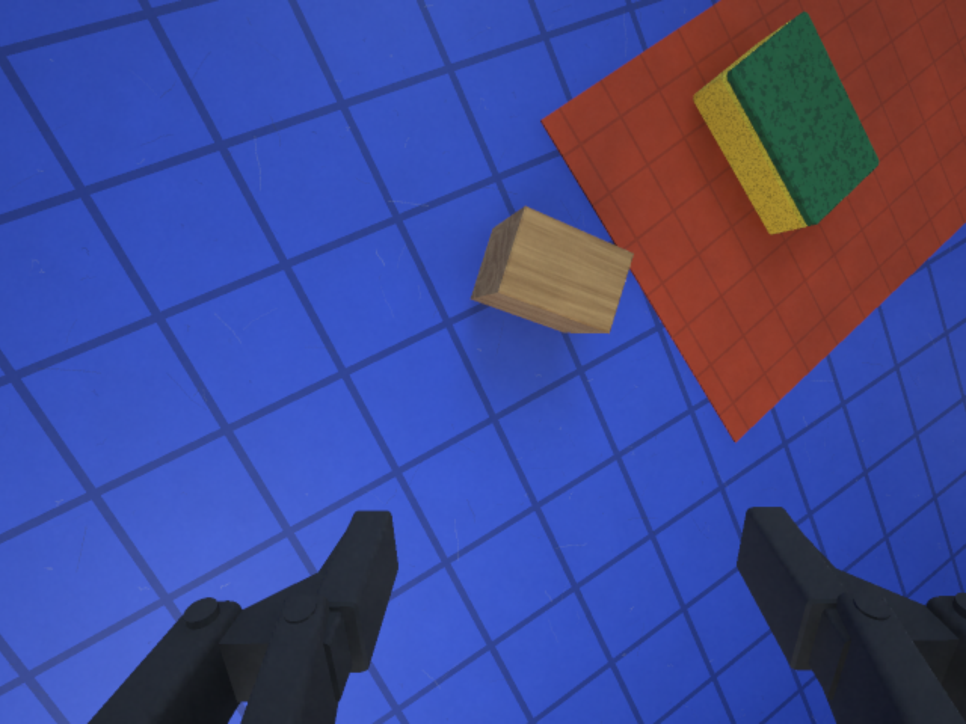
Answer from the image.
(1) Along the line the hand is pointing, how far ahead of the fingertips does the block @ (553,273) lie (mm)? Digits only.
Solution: 126
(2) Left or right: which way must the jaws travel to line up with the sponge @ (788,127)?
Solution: right
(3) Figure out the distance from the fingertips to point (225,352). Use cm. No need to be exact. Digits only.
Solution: 18
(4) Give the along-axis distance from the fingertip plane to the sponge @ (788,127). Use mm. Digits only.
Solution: 208
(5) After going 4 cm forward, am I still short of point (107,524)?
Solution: Yes
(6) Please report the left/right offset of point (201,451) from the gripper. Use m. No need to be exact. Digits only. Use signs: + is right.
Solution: -0.15
